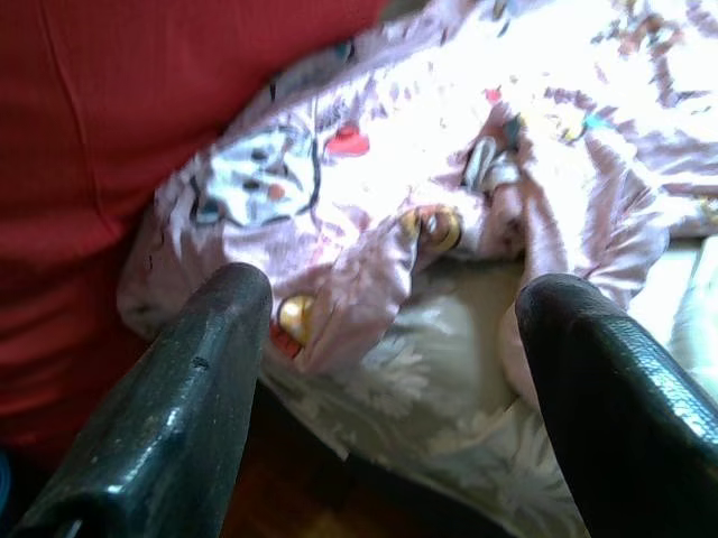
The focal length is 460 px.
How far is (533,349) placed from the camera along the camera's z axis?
0.09 m

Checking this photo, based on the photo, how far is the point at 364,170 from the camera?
1.942ft

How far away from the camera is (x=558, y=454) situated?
8.4 cm

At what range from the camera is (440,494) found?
536 millimetres

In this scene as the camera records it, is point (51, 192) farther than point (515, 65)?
No

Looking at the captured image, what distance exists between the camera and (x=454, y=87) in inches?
27.92

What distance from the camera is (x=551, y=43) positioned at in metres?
0.82

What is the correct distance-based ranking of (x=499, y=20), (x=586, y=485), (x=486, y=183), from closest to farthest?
(x=586, y=485) → (x=486, y=183) → (x=499, y=20)

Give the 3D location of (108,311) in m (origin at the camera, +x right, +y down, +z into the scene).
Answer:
(-0.383, 0.062, 0.694)

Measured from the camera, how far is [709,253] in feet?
1.57

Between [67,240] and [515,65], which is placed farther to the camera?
[515,65]

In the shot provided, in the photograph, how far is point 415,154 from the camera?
60.7 cm

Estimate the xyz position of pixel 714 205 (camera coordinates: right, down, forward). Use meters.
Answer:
(0.393, -0.072, 0.497)

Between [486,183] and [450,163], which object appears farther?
[450,163]

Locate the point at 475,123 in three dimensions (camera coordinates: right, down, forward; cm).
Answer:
(16.6, -21.0, 64.9)

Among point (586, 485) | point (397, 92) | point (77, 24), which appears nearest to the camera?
point (586, 485)

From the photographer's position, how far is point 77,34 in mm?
401

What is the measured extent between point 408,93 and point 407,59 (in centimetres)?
10.0

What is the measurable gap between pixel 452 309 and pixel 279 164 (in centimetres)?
30.0

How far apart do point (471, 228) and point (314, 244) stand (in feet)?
0.57

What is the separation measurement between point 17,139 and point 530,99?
554 millimetres

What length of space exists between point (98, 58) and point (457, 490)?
571 mm

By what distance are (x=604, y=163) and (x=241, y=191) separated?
410 mm
